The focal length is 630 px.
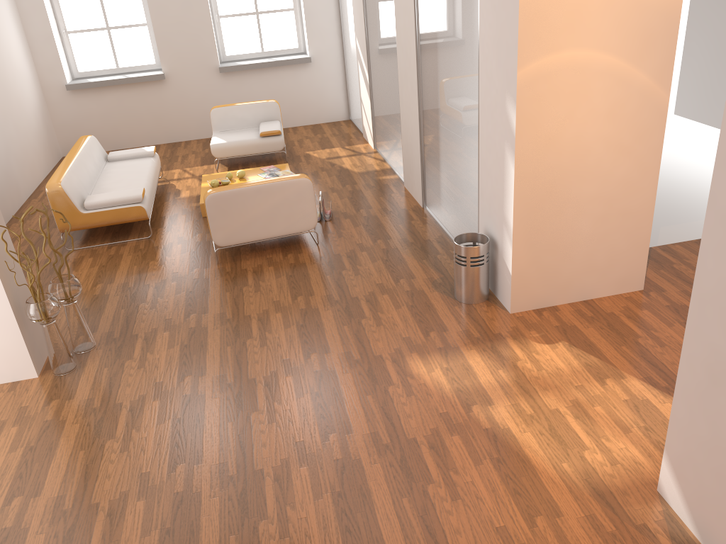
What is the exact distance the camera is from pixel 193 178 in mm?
7719

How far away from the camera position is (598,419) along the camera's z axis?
10.9 feet

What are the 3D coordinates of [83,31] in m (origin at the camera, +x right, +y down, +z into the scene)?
(-3.93, -3.38, 8.84)

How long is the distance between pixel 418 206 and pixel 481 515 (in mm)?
3853

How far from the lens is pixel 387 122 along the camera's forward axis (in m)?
7.23

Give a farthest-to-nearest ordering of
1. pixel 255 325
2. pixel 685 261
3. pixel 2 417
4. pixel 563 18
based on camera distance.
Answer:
pixel 685 261 > pixel 255 325 > pixel 2 417 > pixel 563 18

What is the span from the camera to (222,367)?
13.2 ft

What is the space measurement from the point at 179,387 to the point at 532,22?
2.97 metres

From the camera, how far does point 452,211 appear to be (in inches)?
209

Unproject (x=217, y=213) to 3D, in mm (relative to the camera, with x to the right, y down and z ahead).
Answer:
(-1201, -482, 5185)

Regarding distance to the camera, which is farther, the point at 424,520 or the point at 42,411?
the point at 42,411

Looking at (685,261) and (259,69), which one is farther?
(259,69)

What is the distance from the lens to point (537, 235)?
4.09 metres

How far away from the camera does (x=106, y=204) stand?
19.3 ft

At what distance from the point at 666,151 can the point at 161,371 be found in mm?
8740

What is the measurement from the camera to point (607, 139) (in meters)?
3.89

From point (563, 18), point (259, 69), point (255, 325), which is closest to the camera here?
point (563, 18)

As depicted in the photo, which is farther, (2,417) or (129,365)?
(129,365)

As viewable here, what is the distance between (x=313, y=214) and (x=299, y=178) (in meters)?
0.35

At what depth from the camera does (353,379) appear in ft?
12.5

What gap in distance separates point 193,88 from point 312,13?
2.03 meters

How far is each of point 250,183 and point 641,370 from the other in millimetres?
3268

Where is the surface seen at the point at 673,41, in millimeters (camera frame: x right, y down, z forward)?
(1831, -1359, 3702)
